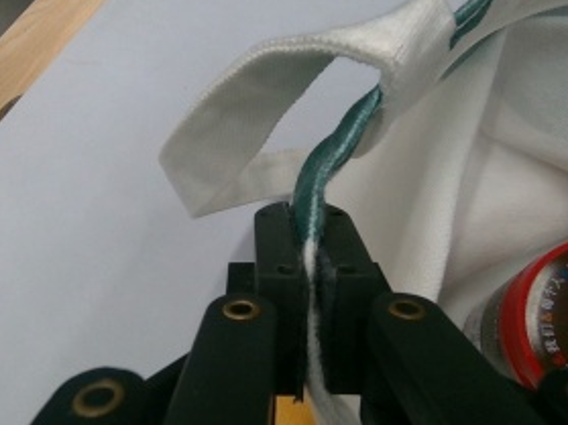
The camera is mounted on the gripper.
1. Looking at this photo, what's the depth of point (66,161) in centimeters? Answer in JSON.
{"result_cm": 27.9}
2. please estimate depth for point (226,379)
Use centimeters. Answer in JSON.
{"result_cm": 5.7}
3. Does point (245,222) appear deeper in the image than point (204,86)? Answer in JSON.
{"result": false}
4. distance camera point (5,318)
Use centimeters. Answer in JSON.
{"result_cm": 23.9}
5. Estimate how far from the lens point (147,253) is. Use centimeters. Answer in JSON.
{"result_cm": 24.6}
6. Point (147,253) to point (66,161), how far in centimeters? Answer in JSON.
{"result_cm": 9.2}
